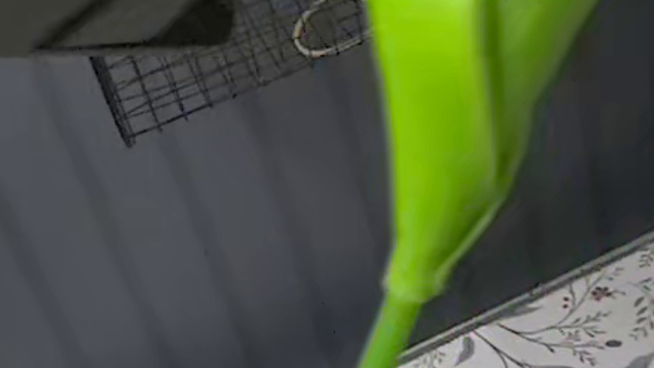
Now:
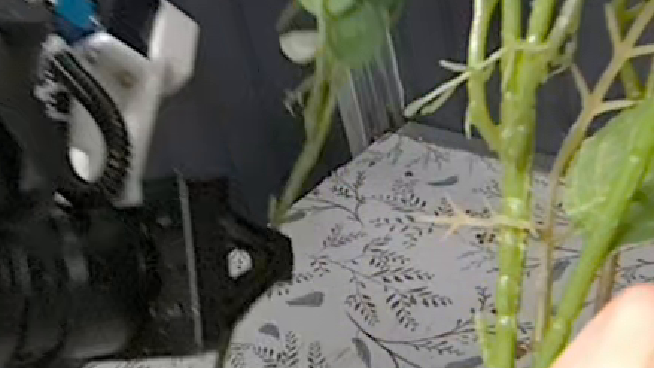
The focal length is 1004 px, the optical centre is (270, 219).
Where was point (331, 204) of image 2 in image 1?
out of view
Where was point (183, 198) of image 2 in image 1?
moved
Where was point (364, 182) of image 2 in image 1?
out of view
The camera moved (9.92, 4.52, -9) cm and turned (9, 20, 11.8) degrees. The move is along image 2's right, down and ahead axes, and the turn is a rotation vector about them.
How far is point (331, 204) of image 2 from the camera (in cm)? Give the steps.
In image 1: out of view, so can't triangulate
Depth by eye ~ 89.6 cm
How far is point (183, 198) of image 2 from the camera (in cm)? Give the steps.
In image 1: it moved, so can't triangulate
Depth by eye ~ 35.9 cm
